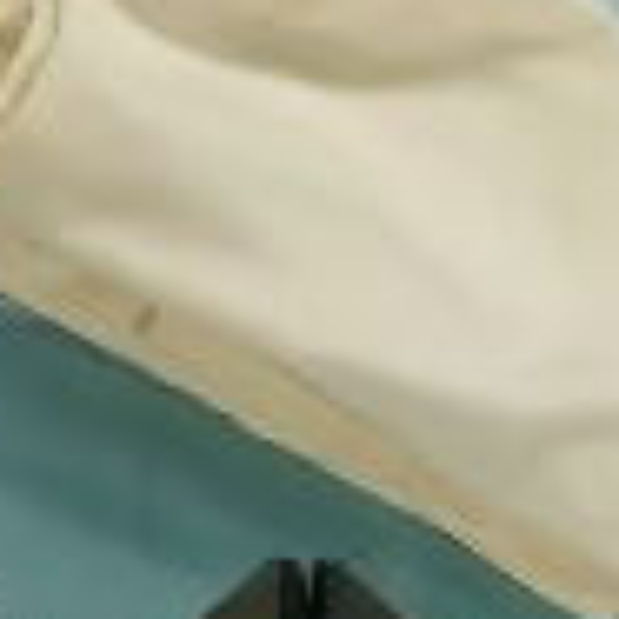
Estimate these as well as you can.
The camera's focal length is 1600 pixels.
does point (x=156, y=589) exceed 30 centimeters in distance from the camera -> yes
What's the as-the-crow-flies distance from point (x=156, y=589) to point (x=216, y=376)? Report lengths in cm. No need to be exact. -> 5
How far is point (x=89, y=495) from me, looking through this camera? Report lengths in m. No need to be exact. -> 0.39
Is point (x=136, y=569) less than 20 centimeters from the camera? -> no
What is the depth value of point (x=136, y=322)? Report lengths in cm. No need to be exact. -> 39
